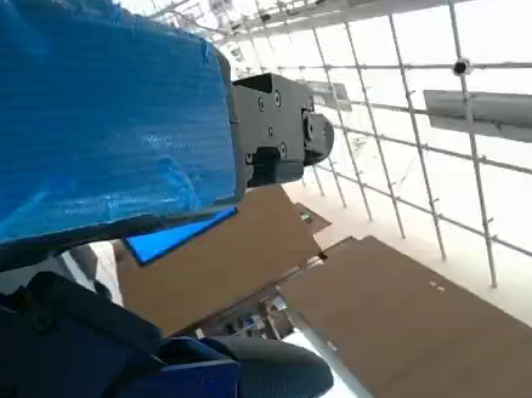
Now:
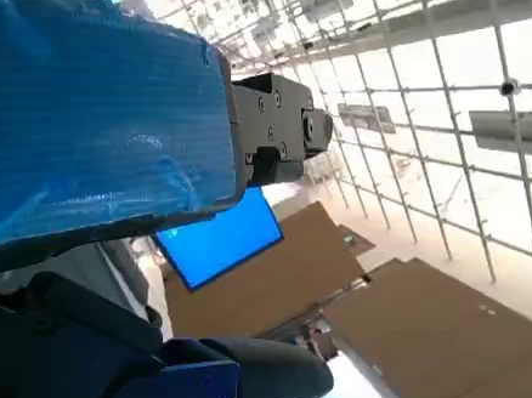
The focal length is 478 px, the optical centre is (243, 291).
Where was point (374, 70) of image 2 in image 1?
[332, 46]
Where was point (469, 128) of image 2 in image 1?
[423, 107]
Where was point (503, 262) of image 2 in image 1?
[453, 240]
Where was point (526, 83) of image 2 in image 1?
[478, 62]
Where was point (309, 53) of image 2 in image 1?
[266, 27]
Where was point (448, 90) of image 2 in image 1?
[404, 68]
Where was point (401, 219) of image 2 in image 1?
[356, 197]
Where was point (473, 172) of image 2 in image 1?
[426, 152]
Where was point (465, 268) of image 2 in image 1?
[418, 246]
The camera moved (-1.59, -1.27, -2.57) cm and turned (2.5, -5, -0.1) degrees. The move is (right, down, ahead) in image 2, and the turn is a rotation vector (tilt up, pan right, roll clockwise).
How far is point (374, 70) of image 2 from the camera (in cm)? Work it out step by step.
Same point in image 1: (332, 46)
Lens distortion: small
Without the rotation = (332, 46) rotated by (-2.5, 5, 0.1) degrees = (374, 67)
Disparity in y = 67 - 70 = -3 px, too small to triangulate
Estimated depth: about 418.8 cm
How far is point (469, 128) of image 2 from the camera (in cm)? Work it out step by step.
Same point in image 1: (423, 107)
Lens distortion: small
Without the rotation = (423, 107) rotated by (-2.5, 5, 0.1) degrees = (469, 125)
Disparity in y = 125 - 128 = -3 px, too small to triangulate
Estimated depth: about 338.5 cm
